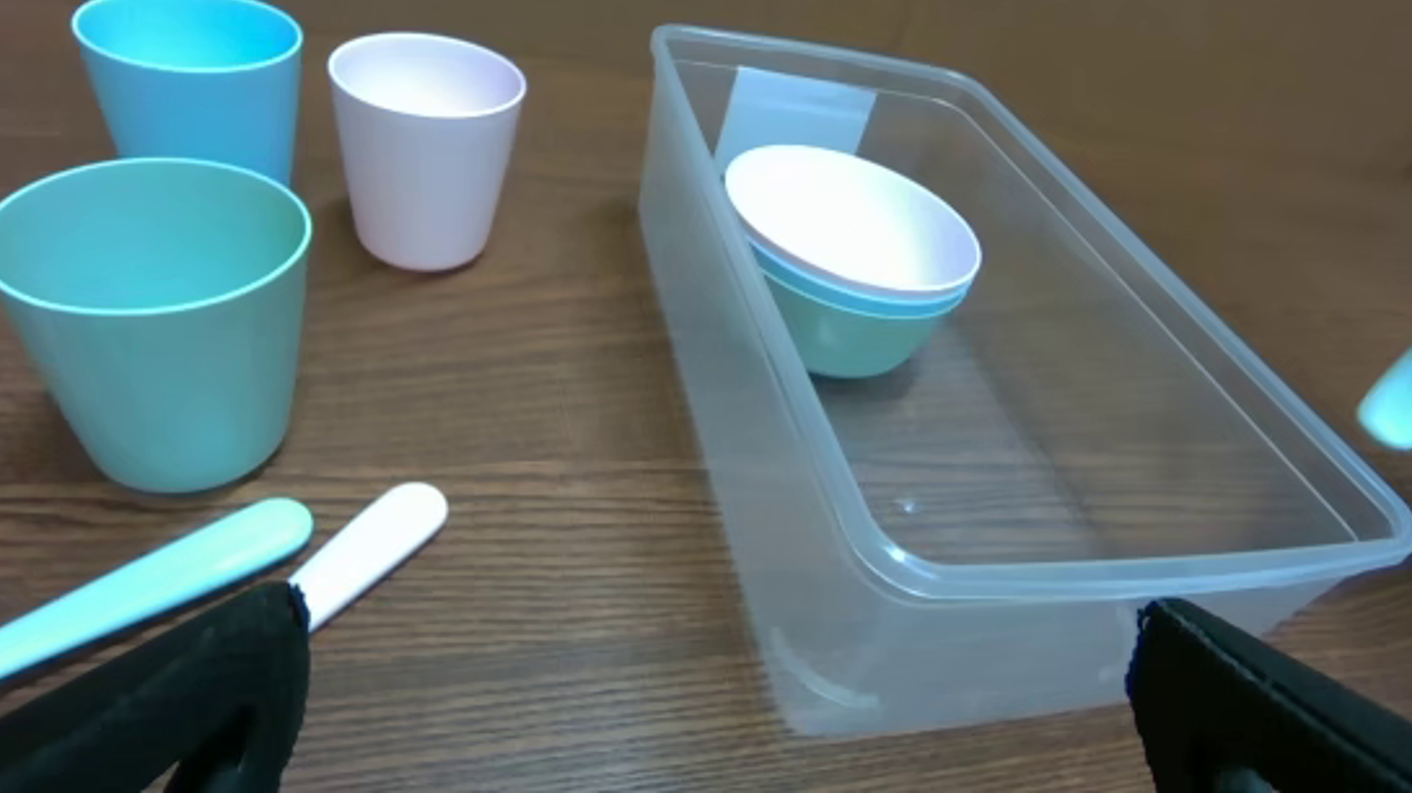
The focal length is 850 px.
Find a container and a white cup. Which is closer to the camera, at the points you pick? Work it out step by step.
Container: at (1081, 467), depth ≈ 36.2 cm
White cup: at (415, 133), depth ≈ 31.7 cm
Compare the depths: 31.7 < 36.2
Closer: white cup
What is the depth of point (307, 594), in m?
0.242
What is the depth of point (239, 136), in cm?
32.2
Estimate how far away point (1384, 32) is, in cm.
76.7
